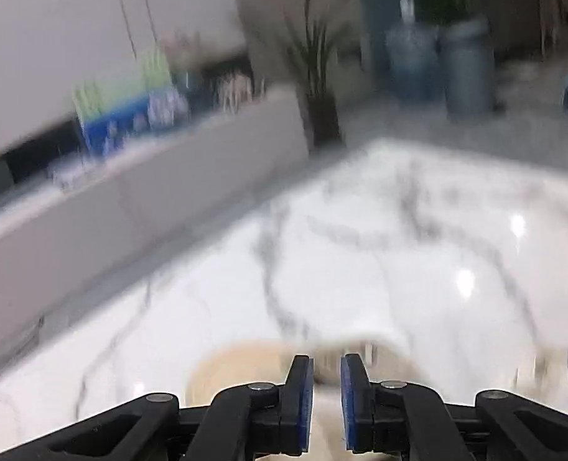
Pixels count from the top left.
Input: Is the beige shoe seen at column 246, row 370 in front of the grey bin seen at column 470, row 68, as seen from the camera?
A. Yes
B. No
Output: A
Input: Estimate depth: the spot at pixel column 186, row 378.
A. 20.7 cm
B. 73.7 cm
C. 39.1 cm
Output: C
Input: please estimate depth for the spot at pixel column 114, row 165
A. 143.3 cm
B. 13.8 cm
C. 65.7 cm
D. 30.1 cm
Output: A
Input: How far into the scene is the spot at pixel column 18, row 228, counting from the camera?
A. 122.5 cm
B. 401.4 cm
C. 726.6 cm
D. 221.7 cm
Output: A
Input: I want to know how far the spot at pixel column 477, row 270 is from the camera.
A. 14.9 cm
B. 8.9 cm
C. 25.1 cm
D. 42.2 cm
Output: D
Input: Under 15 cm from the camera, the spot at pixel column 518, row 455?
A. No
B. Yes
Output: B
